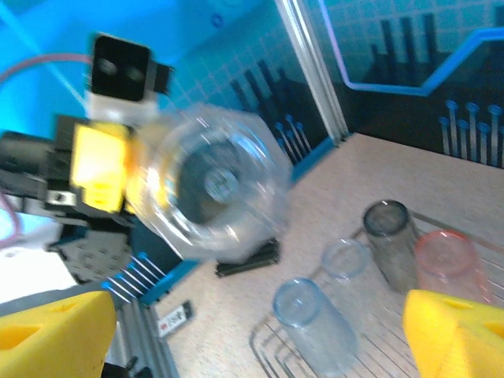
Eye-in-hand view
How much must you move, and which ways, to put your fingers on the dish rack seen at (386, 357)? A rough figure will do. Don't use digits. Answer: Right by nineteen centimetres; down by thirty-four centimetres; forward by twenty-two centimetres
